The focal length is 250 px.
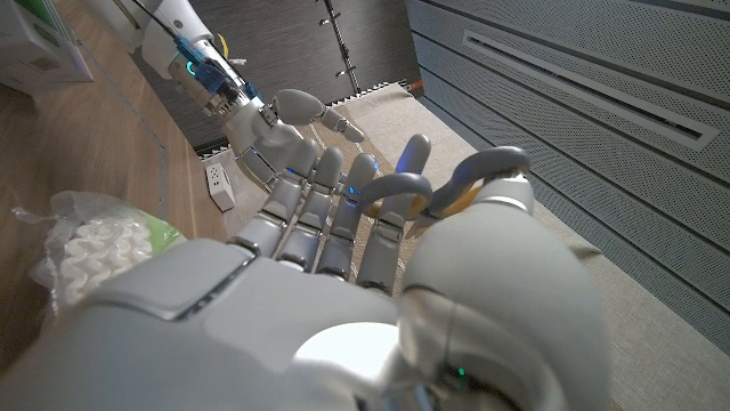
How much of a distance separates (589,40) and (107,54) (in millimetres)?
1570

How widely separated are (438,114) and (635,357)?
6.102 ft

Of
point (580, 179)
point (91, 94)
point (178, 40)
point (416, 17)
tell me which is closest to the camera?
point (178, 40)

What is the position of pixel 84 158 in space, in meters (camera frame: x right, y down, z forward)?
(-0.354, -0.064, 0.315)

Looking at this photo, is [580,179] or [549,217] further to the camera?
[580,179]

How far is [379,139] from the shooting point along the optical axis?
3.050ft

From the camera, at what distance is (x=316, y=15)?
5.369ft

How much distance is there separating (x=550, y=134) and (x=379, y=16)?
1.340 m

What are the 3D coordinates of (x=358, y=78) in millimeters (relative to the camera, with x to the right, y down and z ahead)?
(-81, -912, 1839)

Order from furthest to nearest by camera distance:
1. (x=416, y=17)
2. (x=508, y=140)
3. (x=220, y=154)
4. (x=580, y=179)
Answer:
(x=416, y=17)
(x=508, y=140)
(x=580, y=179)
(x=220, y=154)

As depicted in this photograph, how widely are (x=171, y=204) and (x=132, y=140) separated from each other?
117mm

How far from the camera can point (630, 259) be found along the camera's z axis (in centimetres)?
122.4

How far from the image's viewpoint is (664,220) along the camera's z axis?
3.474 ft

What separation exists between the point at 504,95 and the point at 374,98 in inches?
35.17

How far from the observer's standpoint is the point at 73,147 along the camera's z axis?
30.4 cm

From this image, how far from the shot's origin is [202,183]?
0.739 meters

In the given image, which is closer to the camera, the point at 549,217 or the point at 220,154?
the point at 549,217

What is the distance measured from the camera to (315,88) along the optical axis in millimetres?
1745

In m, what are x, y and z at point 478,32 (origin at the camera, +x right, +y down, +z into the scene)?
(0.633, -0.978, 1.477)

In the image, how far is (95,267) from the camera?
0.615 feet

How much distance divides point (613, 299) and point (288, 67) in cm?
185.8

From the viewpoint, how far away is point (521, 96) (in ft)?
4.588

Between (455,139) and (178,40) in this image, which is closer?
(178,40)
